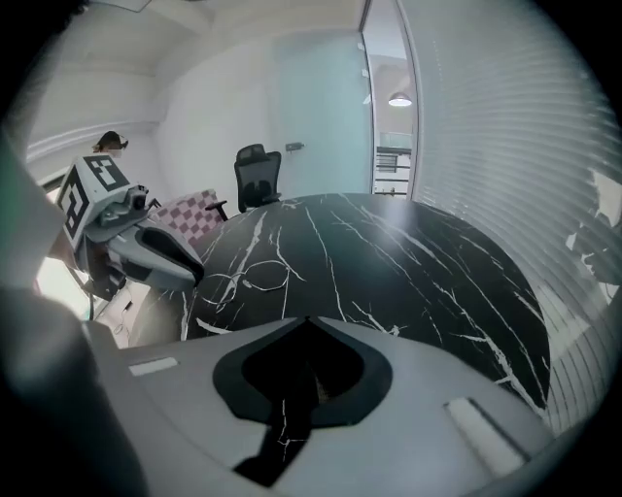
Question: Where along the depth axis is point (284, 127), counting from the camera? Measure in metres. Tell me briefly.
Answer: Depth: 1.28 meters.

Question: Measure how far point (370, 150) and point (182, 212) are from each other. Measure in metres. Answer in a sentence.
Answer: I get 1.85 meters.

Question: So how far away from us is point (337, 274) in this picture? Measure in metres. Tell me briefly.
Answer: About 0.21 meters from the camera.

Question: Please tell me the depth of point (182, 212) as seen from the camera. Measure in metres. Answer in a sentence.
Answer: It's 0.94 meters away.

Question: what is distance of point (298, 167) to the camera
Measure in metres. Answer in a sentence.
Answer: I'd estimate 1.49 meters.

